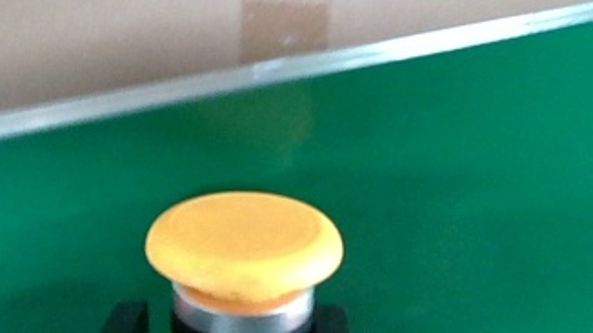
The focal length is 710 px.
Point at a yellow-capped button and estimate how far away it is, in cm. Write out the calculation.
Location: (248, 252)
Endpoints: (146, 252), (341, 252)
Span in the image = 341 - 146 = 195 px
Physical span ~ 3.8 cm
Depth = focal length * physical span / span in the image = 710 * 3.8 / 195 = 13.8 cm
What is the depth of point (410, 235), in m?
0.174
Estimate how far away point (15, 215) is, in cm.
17.2
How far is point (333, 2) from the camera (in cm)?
23.4
